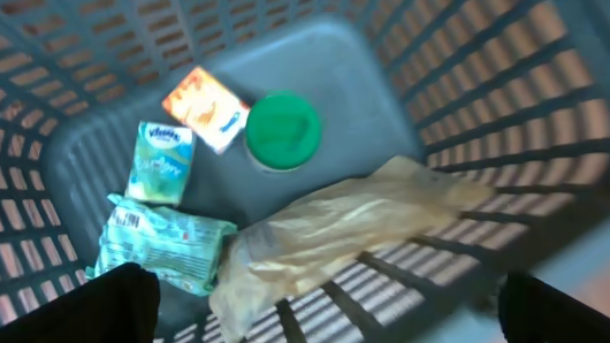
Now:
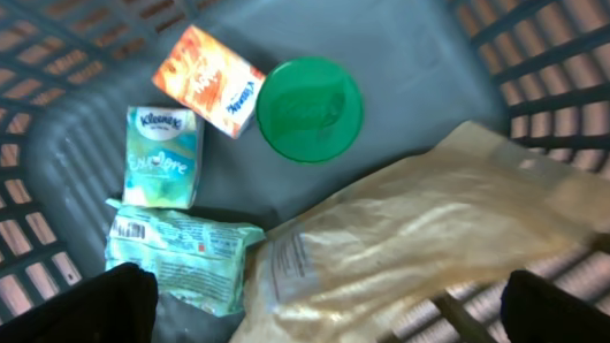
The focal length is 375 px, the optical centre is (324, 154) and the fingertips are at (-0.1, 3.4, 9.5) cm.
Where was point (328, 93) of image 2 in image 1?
[297, 119]
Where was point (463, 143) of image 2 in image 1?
[393, 170]
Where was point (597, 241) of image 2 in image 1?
[465, 214]
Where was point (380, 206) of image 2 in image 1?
[329, 204]
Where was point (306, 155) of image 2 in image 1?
[278, 160]
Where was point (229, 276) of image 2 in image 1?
[207, 258]
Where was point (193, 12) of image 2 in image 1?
[199, 58]
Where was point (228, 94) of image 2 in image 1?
[220, 119]
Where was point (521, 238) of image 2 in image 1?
[422, 216]
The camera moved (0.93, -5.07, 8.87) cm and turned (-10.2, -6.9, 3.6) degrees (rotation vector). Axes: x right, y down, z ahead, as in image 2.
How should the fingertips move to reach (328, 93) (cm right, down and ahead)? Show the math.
Same point in image 1: (297, 119)
Lens distortion: small
Without the rotation = (297, 119) rotated by (10.2, 6.9, -3.6) degrees = (338, 50)
Disparity in y = 50 - 93 = -43 px
Pixels from centre = 50 - 154 = -104 px
Depth = (focal length * move down - pixels from centre * move ahead) / disparity = (375 * (-5.07) - (-104) * 8.87) / (-43) = (-1901.25 - (-922.48)) / (-43) = -978.77 / (-43) = 22.8 cm
Right of the camera = (x - centre x) * depth / focal length = (328 - 324) * 22.8 / 375 = 0.2 cm
Down from the camera = (y - centre y) * depth / focal length = (93 - 154) * 22.8 / 375 = -3.7 cm
From the fingertips = (right, down, depth) - fingertips = (0.2, -3.7, 22.8) - (-0.1, 3.4, 9.5) = (0.3, -7.1, 13.3) cm
If I closed now, would that point be between the fingertips? no
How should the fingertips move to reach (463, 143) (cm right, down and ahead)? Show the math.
Same point in image 1: (393, 170)
Lens distortion: small
Without the rotation = (393, 170) rotated by (10.2, 6.9, -3.6) degrees = (441, 96)
Disparity in y = 96 - 143 = -47 px
Pixels from centre = 96 - 154 = -58 px
Depth = (focal length * move down - pixels from centre * move ahead) / disparity = (375 * (-5.07) - (-58) * 8.87) / (-47) = (-1901.25 - (-514.46)) / (-47) = -1386.79 / (-47) = 29.5 cm
Right of the camera = (x - centre x) * depth / focal length = (463 - 324) * 29.5 / 375 = 10.9 cm
Down from the camera = (y - centre y) * depth / focal length = (143 - 154) * 29.5 / 375 = -0.9 cm
From the fingertips = (right, down, depth) - fingertips = (10.9, -0.9, 29.5) - (-0.1, 3.4, 9.5) = (11.0, -4.3, 20.0) cm
If I closed now, would that point be between the fingertips? no
